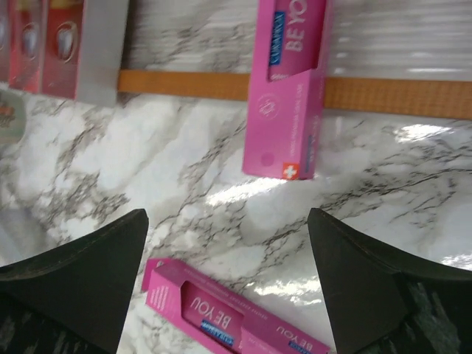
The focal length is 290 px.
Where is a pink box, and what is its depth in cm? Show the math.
Position in the image: (293, 27)
Edge pixels: (250, 83), (323, 91)
Span in the image = sqrt((323 - 250)**2 + (91 - 83)**2) = 73 px
Real span ~ 4.6 cm
Distance from the camera = focal length * real span / span in the image = 290 * 4.6 / 73 = 18.3 cm
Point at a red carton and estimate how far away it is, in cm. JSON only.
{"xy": [26, 12], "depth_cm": 27.3}
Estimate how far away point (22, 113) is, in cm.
40.2
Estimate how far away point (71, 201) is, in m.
0.367
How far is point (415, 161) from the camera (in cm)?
18.6
